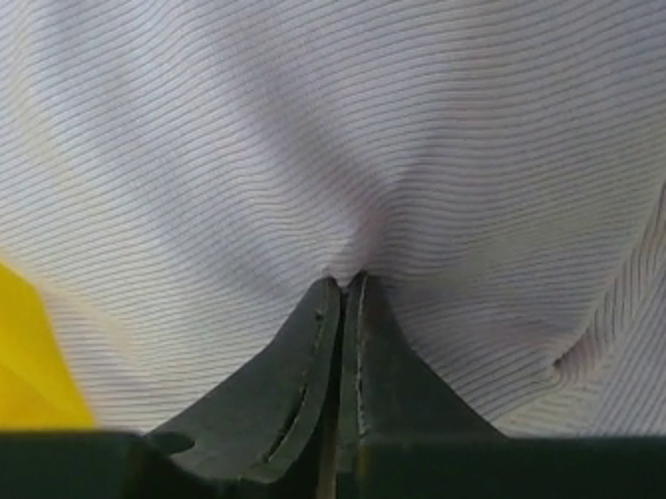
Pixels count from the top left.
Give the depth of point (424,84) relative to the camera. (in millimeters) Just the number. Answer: 123
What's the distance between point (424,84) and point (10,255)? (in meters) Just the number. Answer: 0.094
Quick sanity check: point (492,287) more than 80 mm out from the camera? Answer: yes
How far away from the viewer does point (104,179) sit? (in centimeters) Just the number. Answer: 14.6
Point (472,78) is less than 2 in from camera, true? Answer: no
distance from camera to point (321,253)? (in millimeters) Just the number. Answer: 140
